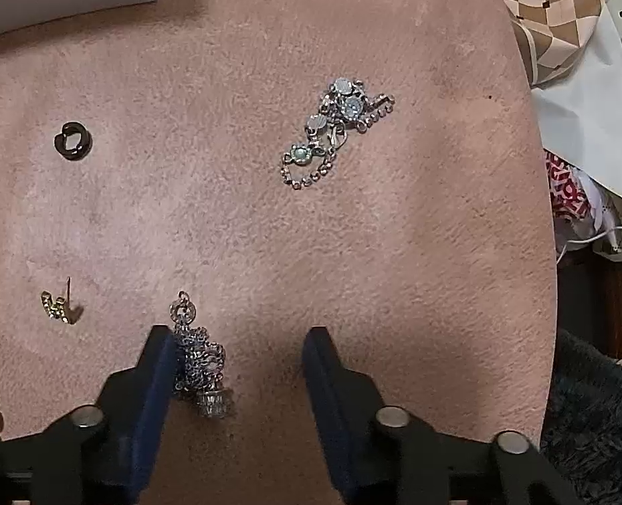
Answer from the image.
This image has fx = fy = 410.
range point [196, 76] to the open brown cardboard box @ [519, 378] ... Open brown cardboard box not found
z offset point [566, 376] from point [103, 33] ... 10.6 cm
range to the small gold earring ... 11.8 cm
